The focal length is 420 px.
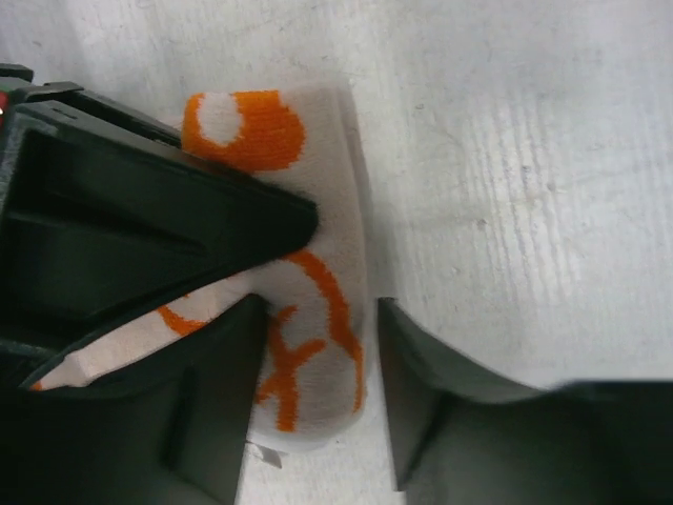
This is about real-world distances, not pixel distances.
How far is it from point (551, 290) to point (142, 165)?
0.484ft

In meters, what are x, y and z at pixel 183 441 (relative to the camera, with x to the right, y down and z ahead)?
(-0.026, 0.032, 0.071)

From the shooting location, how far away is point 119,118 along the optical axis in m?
0.14

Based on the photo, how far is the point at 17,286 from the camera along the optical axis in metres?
0.10

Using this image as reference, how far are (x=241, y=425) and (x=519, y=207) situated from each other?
0.12m

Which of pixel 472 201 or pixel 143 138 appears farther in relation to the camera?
pixel 472 201

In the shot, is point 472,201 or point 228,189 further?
point 472,201

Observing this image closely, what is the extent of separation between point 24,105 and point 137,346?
129 mm

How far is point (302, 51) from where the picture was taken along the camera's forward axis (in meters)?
0.15

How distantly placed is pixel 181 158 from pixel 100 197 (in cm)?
2.2

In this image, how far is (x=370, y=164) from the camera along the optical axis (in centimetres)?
15.9

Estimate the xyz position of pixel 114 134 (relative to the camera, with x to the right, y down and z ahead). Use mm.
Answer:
(-53, -30, 99)

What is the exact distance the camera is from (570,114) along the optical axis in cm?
14.4

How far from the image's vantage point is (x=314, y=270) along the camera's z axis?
0.458ft

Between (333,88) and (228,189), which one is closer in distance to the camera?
(228,189)

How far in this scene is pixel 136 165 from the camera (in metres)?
0.10

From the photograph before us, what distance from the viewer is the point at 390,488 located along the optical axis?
18.9 centimetres

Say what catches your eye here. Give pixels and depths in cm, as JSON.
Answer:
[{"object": "orange towel", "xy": [246, 132], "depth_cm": 12.2}]
